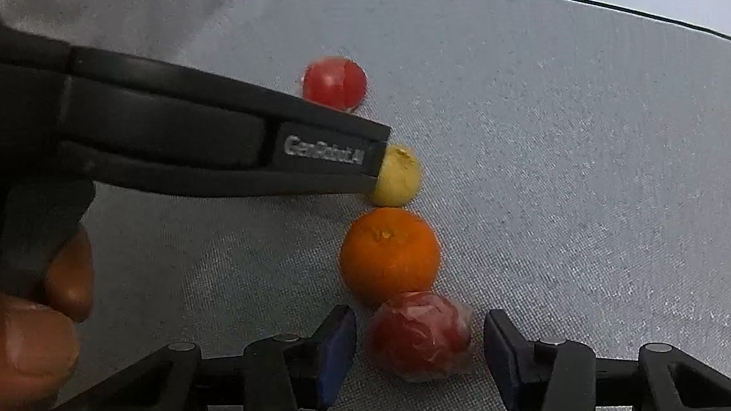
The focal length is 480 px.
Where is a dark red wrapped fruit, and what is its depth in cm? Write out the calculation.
Pixel: (420, 336)
Edge pixels: (414, 292), (423, 380)
Size in the image = sqrt((423 - 414)**2 + (380 - 292)**2) = 88 px
Actual size ~ 2.9 cm
Depth = focal length * actual size / size in the image = 480 * 2.9 / 88 = 15.8 cm
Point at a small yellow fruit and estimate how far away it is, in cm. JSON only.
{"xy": [397, 175], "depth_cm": 19.1}
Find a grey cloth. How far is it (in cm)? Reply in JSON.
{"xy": [617, 194], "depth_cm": 19.8}
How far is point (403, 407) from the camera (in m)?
0.156
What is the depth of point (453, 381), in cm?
16.0
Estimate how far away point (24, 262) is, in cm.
7.5
